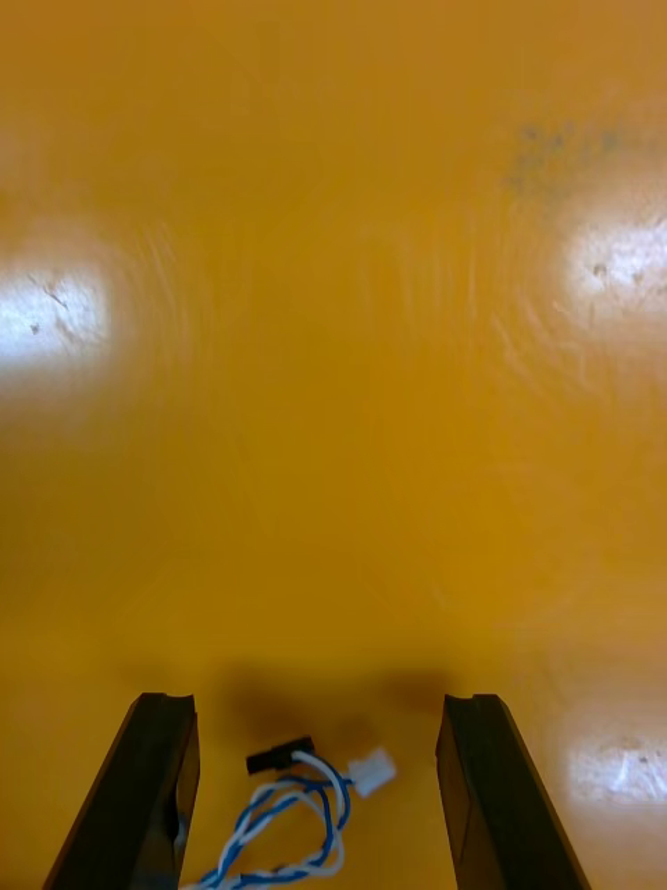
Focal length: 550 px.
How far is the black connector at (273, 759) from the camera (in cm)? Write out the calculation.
Actual span ≈ 1.4 cm
Endpoints: (248, 768), (312, 747)
Span in the image = √((312 − 248)² + (768 − 747)²) = 67 px
Depth = focal length × actual span ÷ span in the image = 550 × 1.4 ÷ 67 = 11.5 cm
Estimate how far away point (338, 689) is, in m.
0.111
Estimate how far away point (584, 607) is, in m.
0.105
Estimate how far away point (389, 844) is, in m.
0.116
